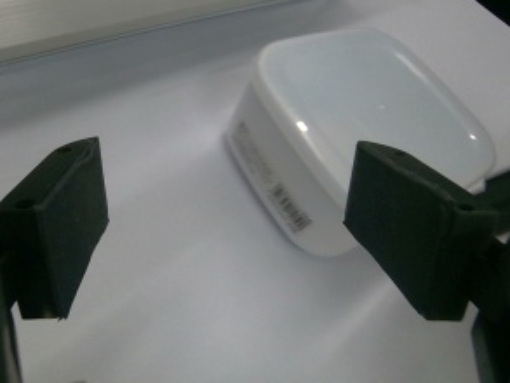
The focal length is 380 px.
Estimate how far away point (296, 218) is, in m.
0.20
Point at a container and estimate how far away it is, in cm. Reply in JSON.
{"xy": [364, 114], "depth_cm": 19.6}
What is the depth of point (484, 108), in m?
0.36
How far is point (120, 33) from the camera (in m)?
0.26
